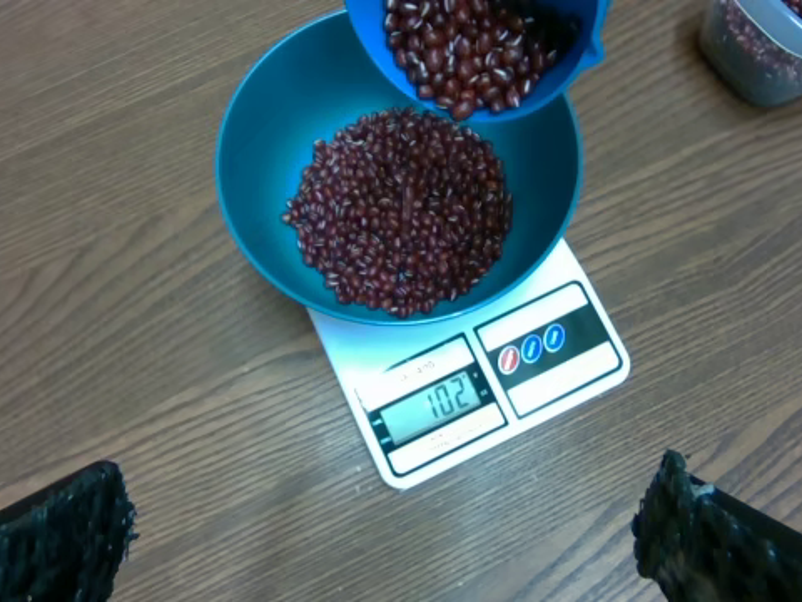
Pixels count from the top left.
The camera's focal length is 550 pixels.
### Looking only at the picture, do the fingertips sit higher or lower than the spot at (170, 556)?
Higher.

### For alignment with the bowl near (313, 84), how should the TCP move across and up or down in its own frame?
Left by 4.4 cm, up by 4.9 cm.

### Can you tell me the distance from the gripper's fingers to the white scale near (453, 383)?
20.6 cm.

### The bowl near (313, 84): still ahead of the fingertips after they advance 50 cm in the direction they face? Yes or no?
No.

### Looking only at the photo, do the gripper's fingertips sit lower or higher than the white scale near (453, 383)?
Lower.

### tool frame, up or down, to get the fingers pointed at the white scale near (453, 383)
Down.

